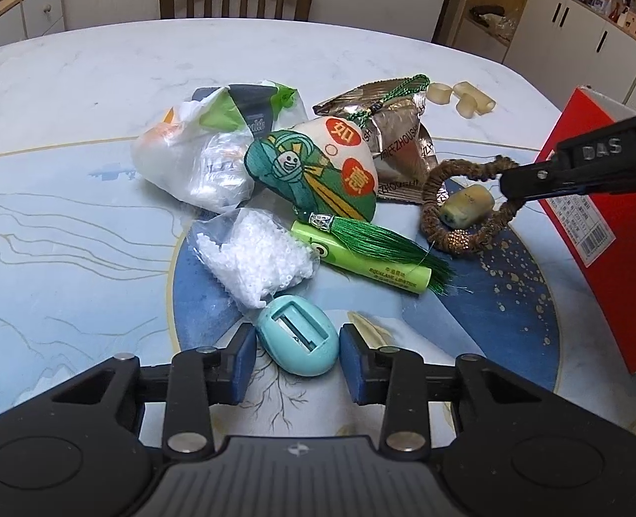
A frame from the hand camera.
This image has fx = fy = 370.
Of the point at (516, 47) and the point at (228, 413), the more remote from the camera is the point at (516, 47).
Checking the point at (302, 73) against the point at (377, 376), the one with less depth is the point at (377, 376).
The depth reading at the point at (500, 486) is 0.05 metres.
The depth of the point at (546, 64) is 1.79 metres.
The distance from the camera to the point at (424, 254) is 0.20 metres.
